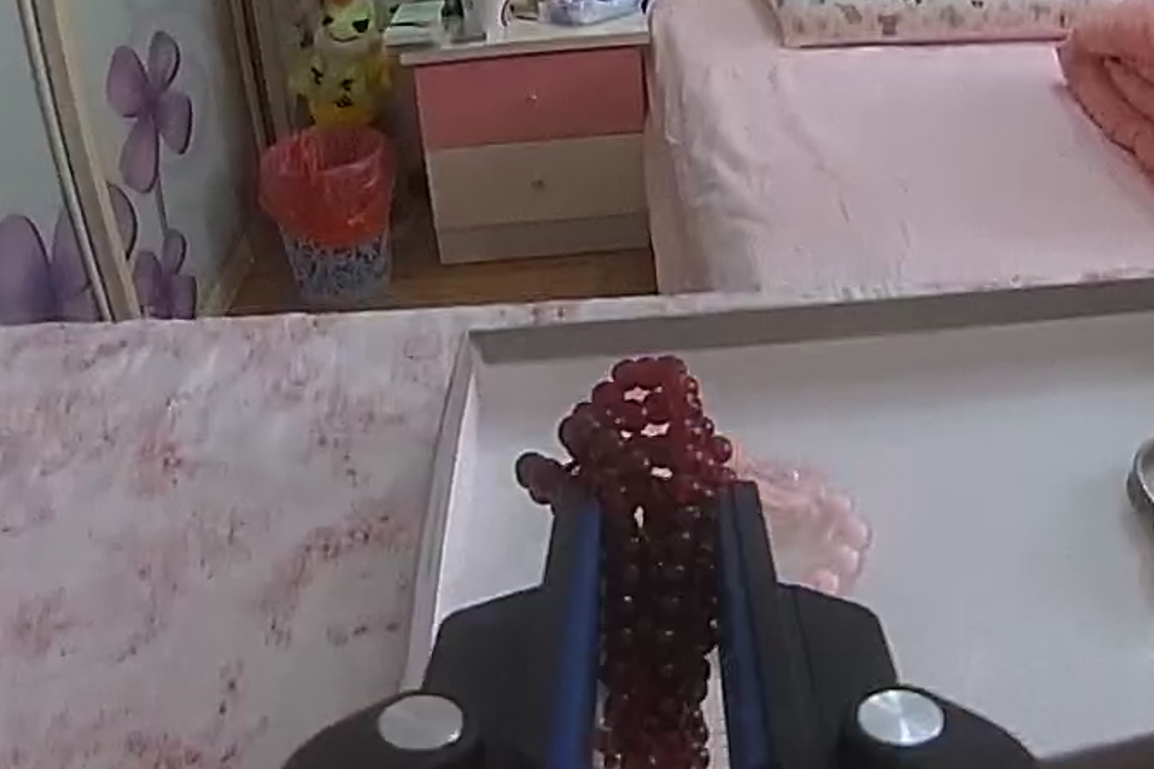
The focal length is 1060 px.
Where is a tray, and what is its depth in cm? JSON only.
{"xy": [983, 429], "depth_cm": 36.3}
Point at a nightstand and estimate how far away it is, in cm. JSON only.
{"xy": [532, 118], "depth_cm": 199.9}
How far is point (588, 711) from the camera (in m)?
0.087
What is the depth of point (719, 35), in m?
1.888
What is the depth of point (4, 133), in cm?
124.8
